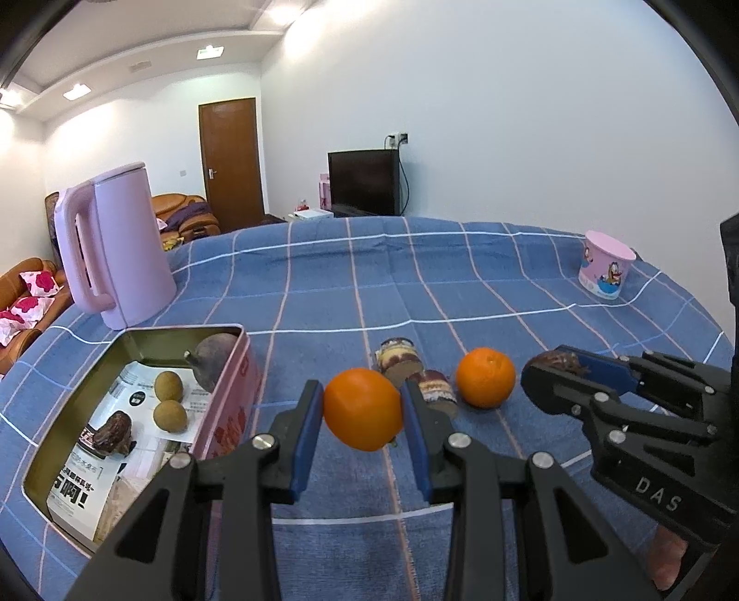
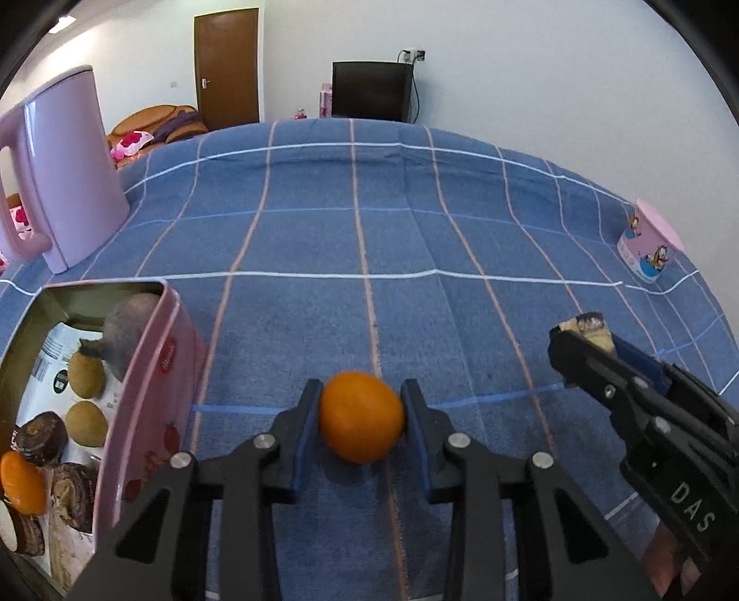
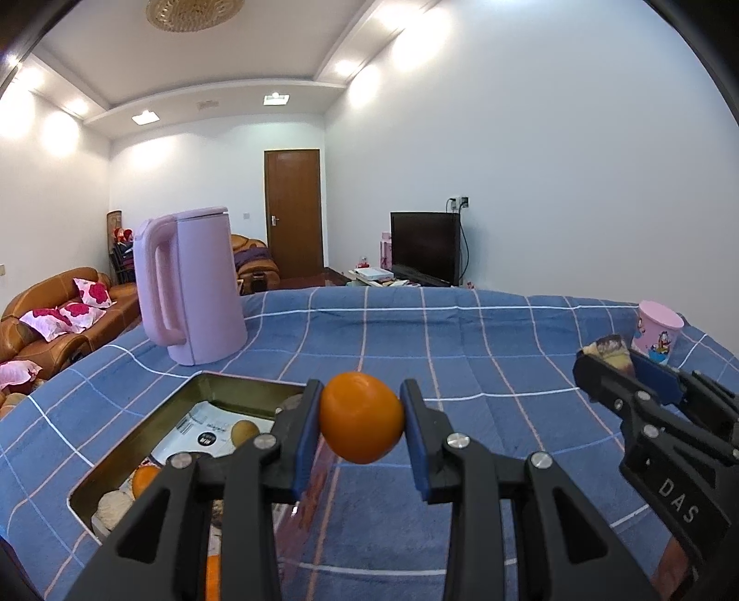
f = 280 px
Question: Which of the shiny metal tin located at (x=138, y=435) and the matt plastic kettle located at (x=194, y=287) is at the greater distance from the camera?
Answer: The matt plastic kettle

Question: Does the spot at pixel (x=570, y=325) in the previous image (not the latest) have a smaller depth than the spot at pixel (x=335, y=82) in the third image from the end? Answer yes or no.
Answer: Yes

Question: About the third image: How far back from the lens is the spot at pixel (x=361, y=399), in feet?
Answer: 0.3 feet

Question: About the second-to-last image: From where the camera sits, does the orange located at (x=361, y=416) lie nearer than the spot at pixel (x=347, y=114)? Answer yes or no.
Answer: Yes

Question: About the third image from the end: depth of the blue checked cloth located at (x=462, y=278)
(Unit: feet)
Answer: 1.2 feet

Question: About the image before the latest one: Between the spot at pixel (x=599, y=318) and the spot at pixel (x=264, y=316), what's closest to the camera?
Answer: The spot at pixel (x=599, y=318)

